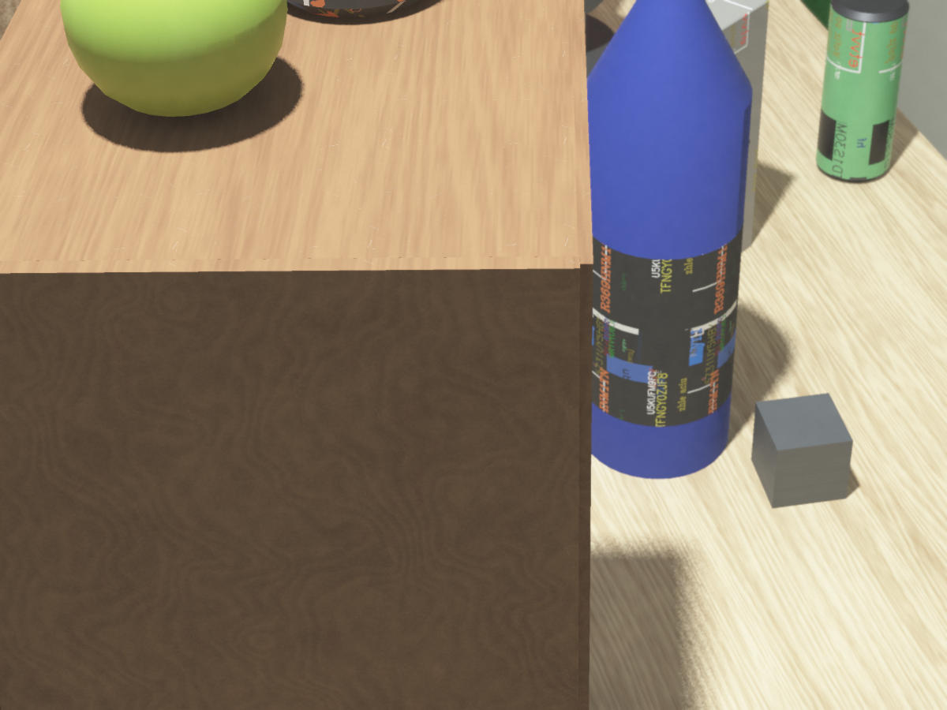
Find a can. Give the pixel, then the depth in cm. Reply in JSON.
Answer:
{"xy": [861, 87], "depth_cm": 123.5}

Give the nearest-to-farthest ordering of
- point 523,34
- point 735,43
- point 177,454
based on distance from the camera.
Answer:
point 177,454, point 523,34, point 735,43

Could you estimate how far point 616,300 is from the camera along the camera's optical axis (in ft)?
3.189

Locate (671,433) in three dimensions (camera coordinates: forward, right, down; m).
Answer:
(1.017, 0.113, 0.045)

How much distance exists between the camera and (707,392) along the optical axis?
1009mm

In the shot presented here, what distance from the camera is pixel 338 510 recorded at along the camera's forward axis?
20.50 inches

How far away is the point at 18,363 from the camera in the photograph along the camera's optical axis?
19.35 inches

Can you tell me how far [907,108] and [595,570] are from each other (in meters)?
1.570

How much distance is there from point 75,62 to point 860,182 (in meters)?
0.826

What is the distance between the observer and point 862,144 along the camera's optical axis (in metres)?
1.262

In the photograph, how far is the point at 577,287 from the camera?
1.541 ft

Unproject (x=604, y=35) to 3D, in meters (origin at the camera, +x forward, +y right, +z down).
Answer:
(1.404, 0.103, -0.251)

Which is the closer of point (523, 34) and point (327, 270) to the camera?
point (327, 270)

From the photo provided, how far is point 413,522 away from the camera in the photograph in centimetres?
52.3

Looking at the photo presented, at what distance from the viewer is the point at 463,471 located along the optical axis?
510 millimetres

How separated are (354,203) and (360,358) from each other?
0.145ft

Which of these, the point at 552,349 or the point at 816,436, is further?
the point at 816,436

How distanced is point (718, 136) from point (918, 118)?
154.6 cm
